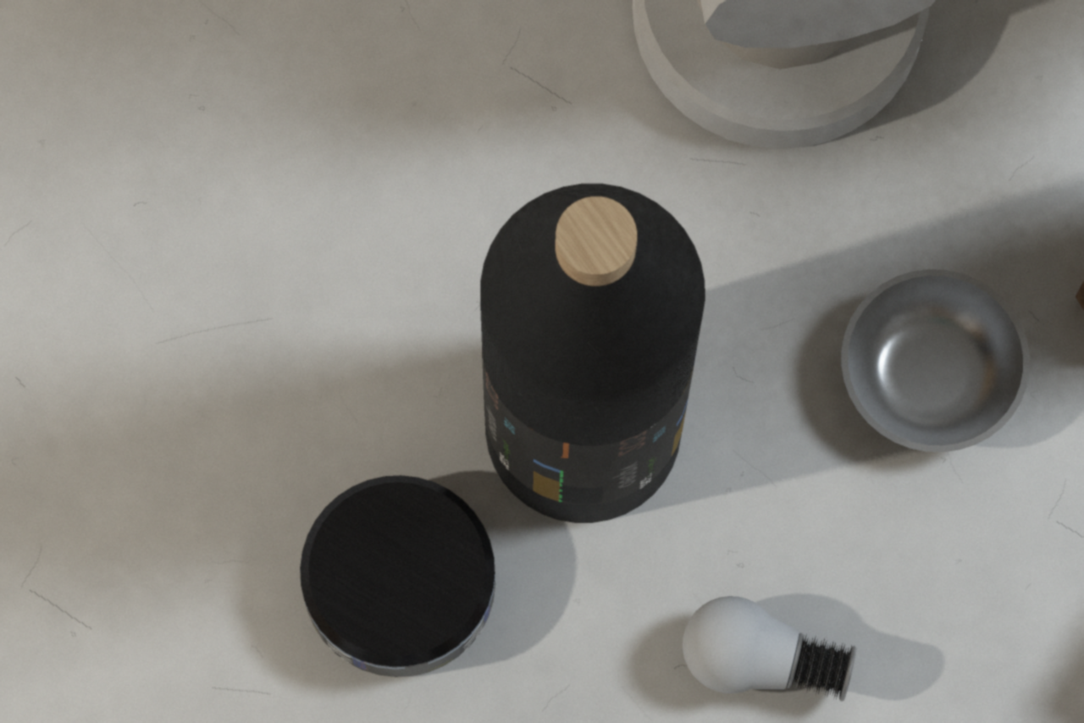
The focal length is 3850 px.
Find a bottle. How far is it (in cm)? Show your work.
Pixel: (589, 349)
Edges: (482, 353), (695, 353)
Size in the image = 695 - 482 = 213 px
True size: about 8.7 cm
Depth = focal length * true size / size in the image = 3850 * 8.7 / 213 = 157.3 cm
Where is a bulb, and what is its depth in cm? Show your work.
Pixel: (759, 651)
Edges: (685, 633), (850, 674)
Size in the image = sqrt((850 - 685)^2 + (674 - 633)^2) = 170 px
True size: about 7.4 cm
Depth = focal length * true size / size in the image = 3850 * 7.4 / 170 = 167.6 cm
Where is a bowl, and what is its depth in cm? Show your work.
Pixel: (935, 361)
Edges: (842, 360), (1029, 360)
Size in the image = 1029 - 842 = 187 px
True size: about 8.3 cm
Depth = focal length * true size / size in the image = 3850 * 8.3 / 187 = 170.9 cm
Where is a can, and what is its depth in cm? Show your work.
Pixel: (398, 576)
Edges: (390, 476), (404, 675)
Size in the image = sqrt((404 - 390)^2 + (675 - 476)^2) = 199 px
True size: about 8.7 cm
Depth = focal length * true size / size in the image = 3850 * 8.7 / 199 = 168.3 cm
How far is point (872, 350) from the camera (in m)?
1.723
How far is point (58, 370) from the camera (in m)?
1.727
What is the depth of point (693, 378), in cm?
172.8
